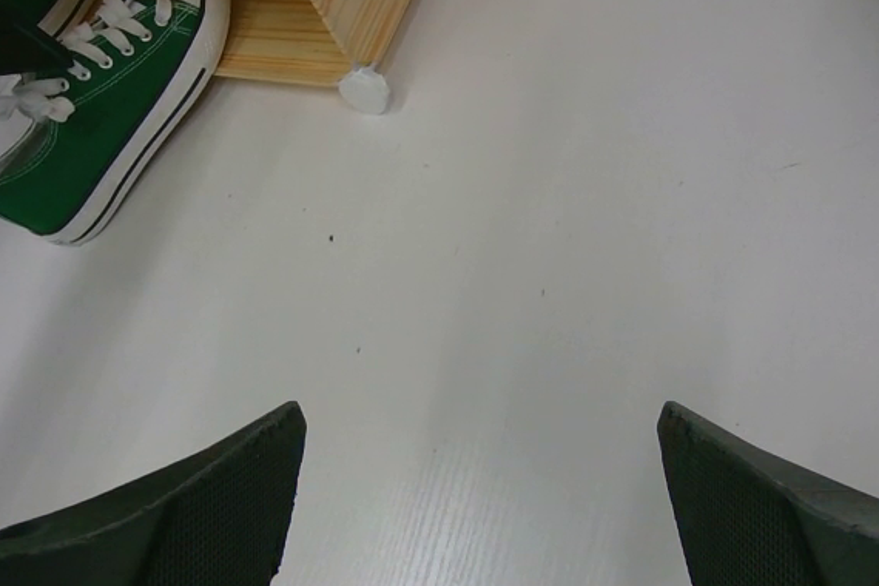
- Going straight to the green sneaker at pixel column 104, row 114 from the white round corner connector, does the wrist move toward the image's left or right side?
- Left
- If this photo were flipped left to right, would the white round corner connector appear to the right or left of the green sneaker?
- Left
